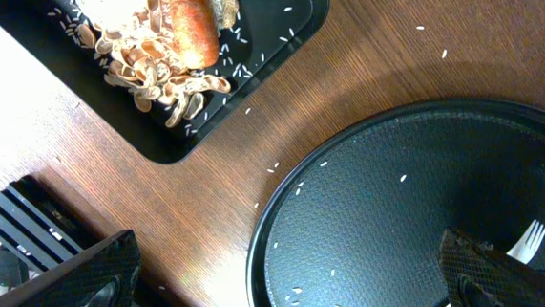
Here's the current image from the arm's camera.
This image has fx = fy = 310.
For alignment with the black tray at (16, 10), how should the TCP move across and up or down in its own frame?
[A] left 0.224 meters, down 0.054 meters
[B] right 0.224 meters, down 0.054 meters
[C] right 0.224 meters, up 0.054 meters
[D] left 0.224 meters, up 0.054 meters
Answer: D
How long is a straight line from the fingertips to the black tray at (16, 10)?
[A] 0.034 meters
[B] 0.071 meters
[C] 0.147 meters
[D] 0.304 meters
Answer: D
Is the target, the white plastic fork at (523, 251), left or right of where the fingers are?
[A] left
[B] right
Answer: B
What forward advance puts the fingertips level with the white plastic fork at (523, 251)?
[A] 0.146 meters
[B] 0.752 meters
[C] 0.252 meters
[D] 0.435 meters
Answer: A
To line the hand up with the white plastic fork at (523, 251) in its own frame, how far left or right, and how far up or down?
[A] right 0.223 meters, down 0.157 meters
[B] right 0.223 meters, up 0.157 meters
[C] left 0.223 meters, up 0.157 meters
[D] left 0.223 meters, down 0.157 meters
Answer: A
